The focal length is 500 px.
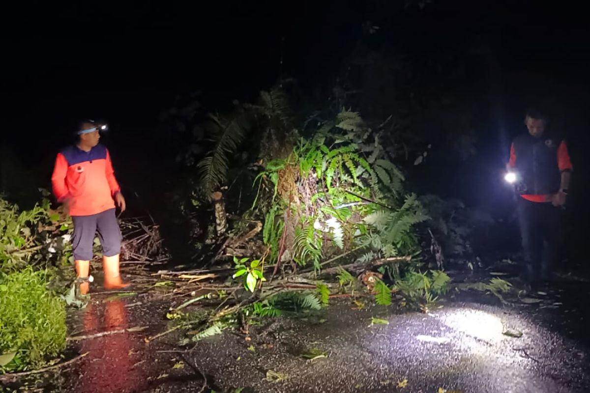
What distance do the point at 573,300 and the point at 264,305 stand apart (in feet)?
11.1

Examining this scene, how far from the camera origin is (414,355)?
4.23 meters

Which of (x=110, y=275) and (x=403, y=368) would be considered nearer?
(x=403, y=368)

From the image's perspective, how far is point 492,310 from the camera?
5266 mm

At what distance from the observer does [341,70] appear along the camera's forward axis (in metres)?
9.08

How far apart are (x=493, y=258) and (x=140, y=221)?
17.8 feet

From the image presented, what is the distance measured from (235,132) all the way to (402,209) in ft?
8.56

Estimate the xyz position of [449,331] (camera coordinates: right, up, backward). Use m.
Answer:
(1.46, -1.28, -4.72)

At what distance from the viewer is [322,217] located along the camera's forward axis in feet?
21.9

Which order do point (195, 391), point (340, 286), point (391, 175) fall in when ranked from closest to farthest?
point (195, 391)
point (340, 286)
point (391, 175)

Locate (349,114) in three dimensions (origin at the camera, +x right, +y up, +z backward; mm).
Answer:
(766, 1144, -6988)

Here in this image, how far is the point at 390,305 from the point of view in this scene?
17.8 ft

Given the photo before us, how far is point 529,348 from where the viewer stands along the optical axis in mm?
4332

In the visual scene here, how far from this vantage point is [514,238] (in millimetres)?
7719

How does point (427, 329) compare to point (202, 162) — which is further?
point (202, 162)

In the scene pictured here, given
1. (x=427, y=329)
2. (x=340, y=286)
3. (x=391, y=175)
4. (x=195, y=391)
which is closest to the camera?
(x=195, y=391)

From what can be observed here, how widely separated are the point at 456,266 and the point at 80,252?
466 centimetres

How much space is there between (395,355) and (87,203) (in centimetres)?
375

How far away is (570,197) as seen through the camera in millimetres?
8320

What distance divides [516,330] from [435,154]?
4249mm

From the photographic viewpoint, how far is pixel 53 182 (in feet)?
18.0

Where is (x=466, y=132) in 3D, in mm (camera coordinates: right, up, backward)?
(2864, 1061, -8336)
